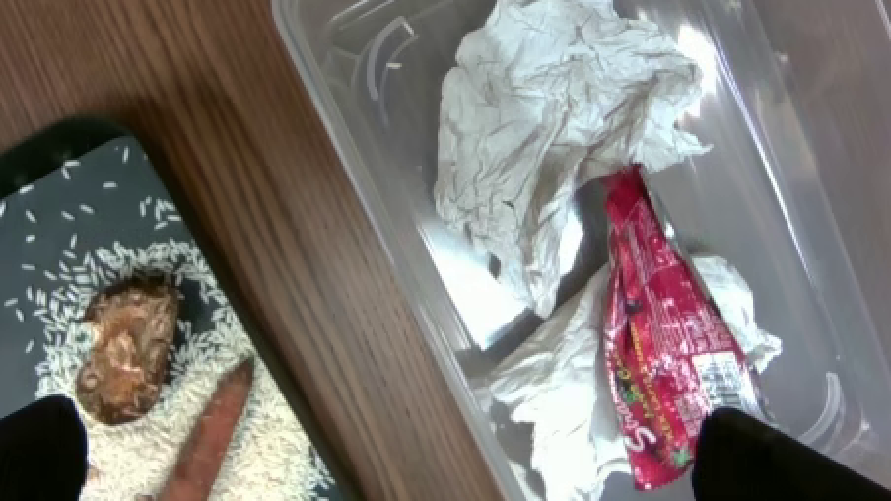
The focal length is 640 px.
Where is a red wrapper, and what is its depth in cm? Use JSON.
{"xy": [677, 365], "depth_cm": 27.3}
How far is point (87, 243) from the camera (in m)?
0.295
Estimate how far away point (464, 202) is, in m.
0.286
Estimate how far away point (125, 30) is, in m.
0.288
